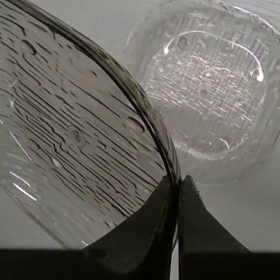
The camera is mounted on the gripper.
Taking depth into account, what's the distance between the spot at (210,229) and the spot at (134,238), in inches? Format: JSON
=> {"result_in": 0.7}
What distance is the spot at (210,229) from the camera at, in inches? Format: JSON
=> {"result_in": 3.6}
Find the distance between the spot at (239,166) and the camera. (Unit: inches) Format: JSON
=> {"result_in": 12.4}
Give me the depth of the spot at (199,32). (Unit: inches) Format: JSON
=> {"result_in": 12.1}
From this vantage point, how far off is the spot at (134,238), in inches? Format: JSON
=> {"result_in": 3.4}
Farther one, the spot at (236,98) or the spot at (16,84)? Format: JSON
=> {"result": "spot at (236,98)"}
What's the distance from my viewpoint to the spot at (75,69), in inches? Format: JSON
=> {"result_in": 6.7}
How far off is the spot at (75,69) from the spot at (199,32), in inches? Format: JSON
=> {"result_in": 6.6}
